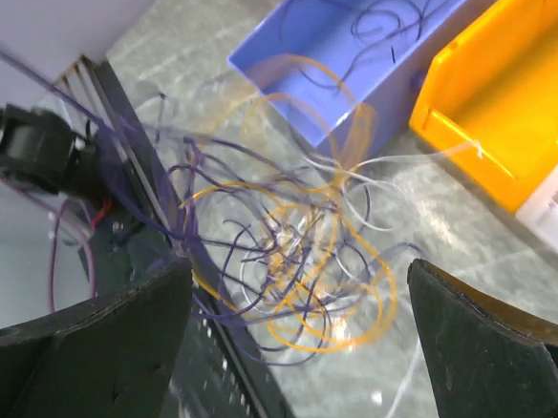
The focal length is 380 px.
### Of two statements, 'the yellow bin at x=519, y=85 is left of the centre' and 'the yellow bin at x=519, y=85 is right of the centre', which is true, the first or the second?
the second

### Suppose a robot drags the yellow bin at x=519, y=85 a little to the left. Relative to the image, is that away from the centre or toward the centre?
toward the centre

